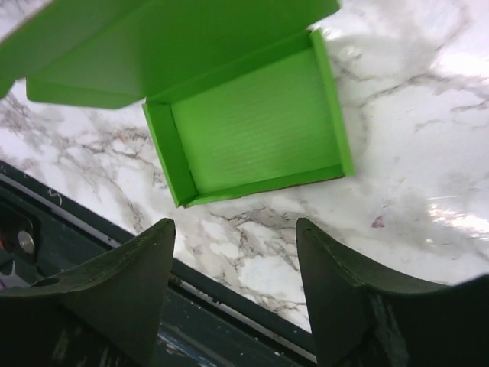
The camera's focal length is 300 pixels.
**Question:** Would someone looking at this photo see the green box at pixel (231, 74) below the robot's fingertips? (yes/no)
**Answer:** no

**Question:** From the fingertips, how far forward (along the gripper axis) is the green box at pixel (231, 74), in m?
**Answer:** 0.102 meters

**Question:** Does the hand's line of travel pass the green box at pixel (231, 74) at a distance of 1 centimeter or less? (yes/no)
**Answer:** no

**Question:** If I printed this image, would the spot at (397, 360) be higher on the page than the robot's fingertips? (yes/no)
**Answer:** no

